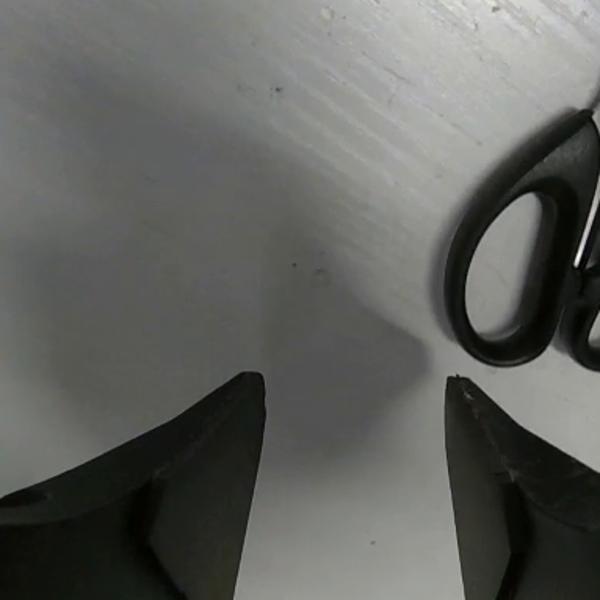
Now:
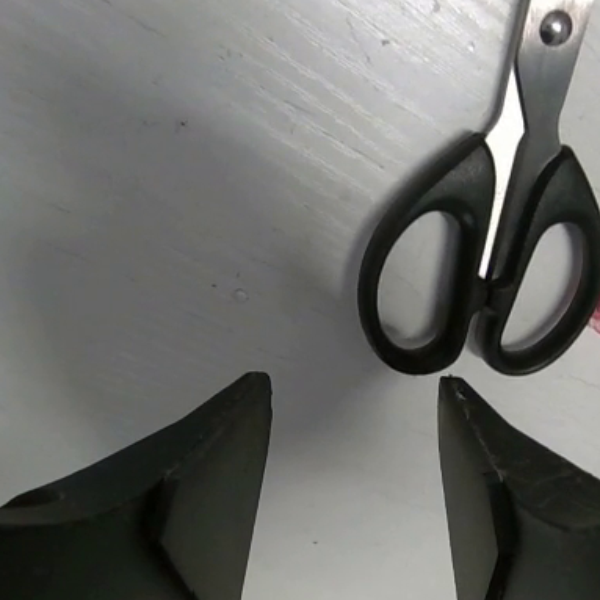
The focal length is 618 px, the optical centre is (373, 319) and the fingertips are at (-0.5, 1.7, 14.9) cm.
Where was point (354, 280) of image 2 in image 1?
[442, 264]
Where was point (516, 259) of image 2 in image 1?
out of view
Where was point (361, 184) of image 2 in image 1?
[456, 161]
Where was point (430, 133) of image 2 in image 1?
[533, 109]
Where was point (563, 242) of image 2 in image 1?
out of view
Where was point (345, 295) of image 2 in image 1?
[430, 280]
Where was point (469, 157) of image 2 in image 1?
[574, 136]
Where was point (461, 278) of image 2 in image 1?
[554, 266]
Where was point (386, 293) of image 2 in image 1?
[474, 280]
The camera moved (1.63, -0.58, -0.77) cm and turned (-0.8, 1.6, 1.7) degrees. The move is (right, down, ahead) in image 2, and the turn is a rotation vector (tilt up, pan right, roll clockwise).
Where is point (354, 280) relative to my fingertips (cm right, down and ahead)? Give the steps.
In image 1: (442, 264)
Lens distortion: small
With the camera's turn undone = (442, 264) rotated by (0.8, -1.6, -1.7) degrees = (423, 254)
Parallax in x = 423 - 354 = 69 px
Pixels from centre = 423 - 373 = 50 px
Depth = (focal length * move right - pixels from centre * move ahead) / parallax = (618 * 1.63 - 50 * (-0.77)) / 69 = (1007.34 - (-38.5)) / 69 = 1045.84 / 69 = 15.2 cm
Right of the camera = (x - centre x) * depth / focal length = (354 - 373) * 15.2 / 618 = -0.5 cm
Down from the camera = (y - centre y) * depth / focal length = (280 - 319) * 15.2 / 618 = -1.0 cm
Offset = (right, down, depth) - fingertips = (-0.5, -1.0, 15.2) - (-0.5, 1.7, 14.9) = (0.0, -2.7, 0.3) cm
Would closing now pinch that exact spot? no
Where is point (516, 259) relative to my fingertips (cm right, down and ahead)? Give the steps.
In image 1: out of view, so can't triangulate
Estimated depth: about 15.3 cm
Right of the camera = (x - centre x) * depth / focal length = (516 - 373) * 15.3 / 618 = 3.5 cm
Down from the camera = (y - centre y) * depth / focal length = (259 - 319) * 15.3 / 618 = -1.5 cm
Offset = (right, down, depth) - fingertips = (3.5, -1.5, 15.3) - (-0.5, 1.7, 14.9) = (4.0, -3.2, 0.4) cm
Would closing now pinch that exact spot? no
